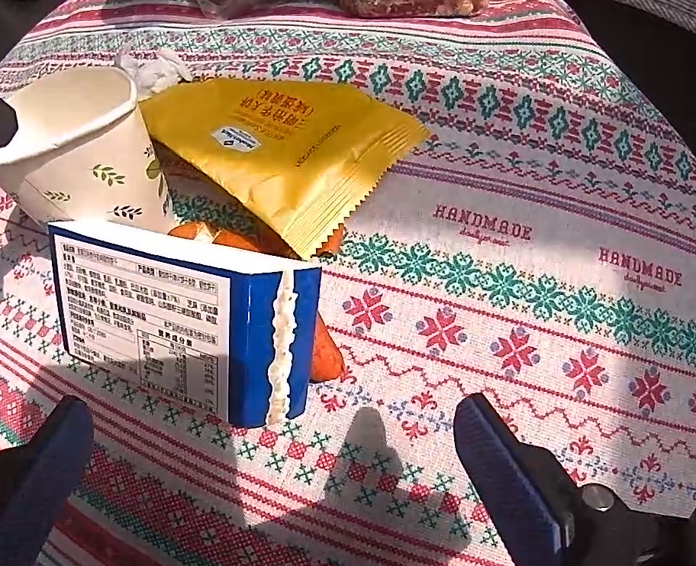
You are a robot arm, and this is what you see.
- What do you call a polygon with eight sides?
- An octagon
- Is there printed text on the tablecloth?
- Yes, the tablecloth has printed text on it.
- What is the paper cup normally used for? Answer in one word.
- Drinking
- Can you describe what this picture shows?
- A gripper's two jaws reach toward a blue and white box, a yellow packet and a paper cup on a patterned tablecloth in bright sunlight.
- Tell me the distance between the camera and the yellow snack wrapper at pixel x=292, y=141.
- ~17.8 centimetres
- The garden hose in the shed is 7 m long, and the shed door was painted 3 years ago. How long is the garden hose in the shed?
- The garden hose is 7 m long.
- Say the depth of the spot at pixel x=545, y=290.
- ~16.8 centimetres
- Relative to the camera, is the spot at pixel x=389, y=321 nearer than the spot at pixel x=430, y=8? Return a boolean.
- true
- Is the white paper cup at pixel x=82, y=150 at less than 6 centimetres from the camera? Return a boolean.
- false
